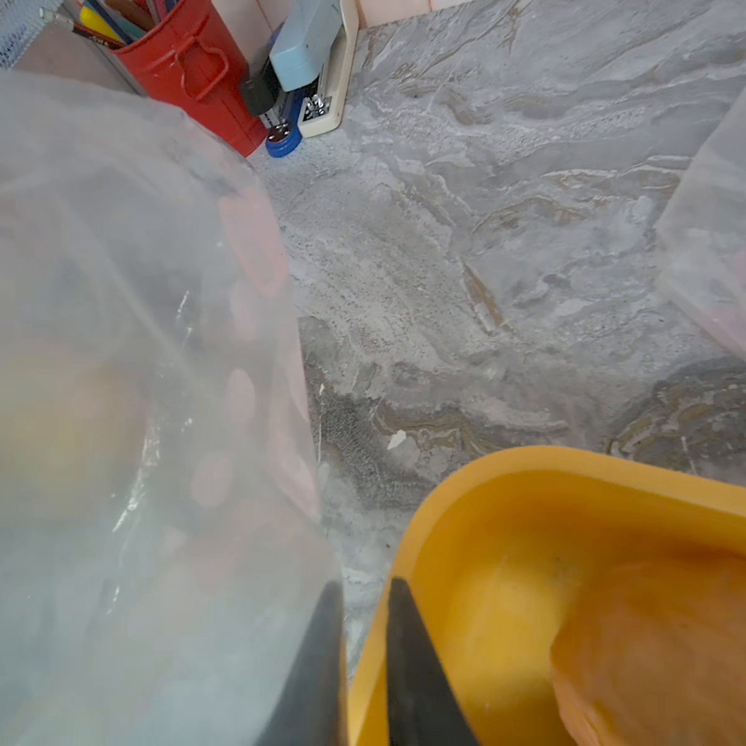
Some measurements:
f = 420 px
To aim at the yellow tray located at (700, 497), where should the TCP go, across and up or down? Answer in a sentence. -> The gripper is lined up with the yellow tray located at (700, 497) once it moves 9.3 centimetres right and 0.5 centimetres up.
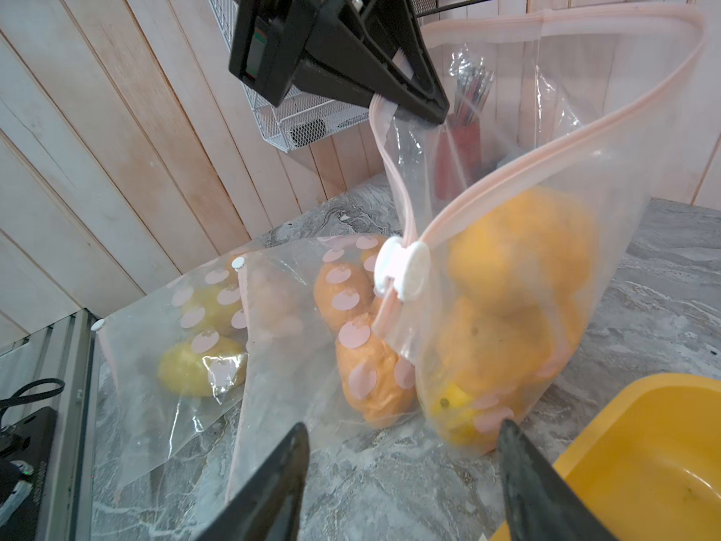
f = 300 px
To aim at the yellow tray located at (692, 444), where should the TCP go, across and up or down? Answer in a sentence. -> The gripper is lined up with the yellow tray located at (692, 444) once it moves 18.1 centimetres right and 9.1 centimetres down.
